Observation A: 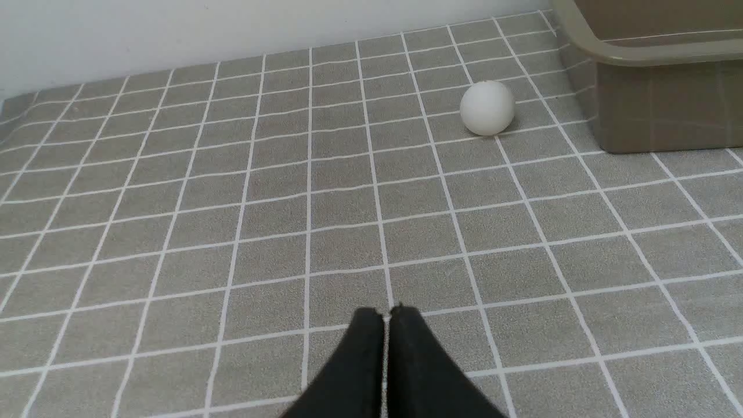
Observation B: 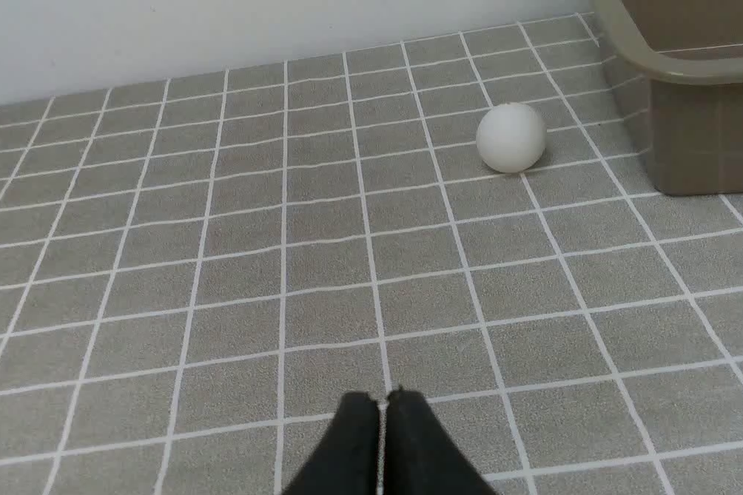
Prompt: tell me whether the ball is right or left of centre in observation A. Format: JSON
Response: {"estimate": "right"}

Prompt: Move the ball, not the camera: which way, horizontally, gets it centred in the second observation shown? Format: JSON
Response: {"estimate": "left"}

